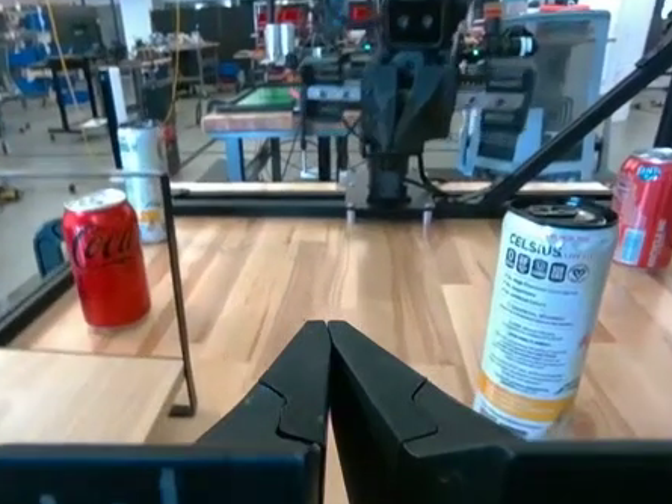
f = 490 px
<question>Compute the depth of pixel (x=47, y=15) in camera coordinates. Reply in plain English.</question>
<answer>Its depth is about 4.155 m.</answer>
<question>What's the distance from my viewpoint to pixel (x=148, y=429)? Reply in plain English.</question>
<answer>It's 0.274 m away.</answer>
<question>In three-dimensional space, how far apart are pixel (x=224, y=126) and pixel (x=444, y=228)? Reply in plain English.</question>
<answer>approx 1.246 m</answer>
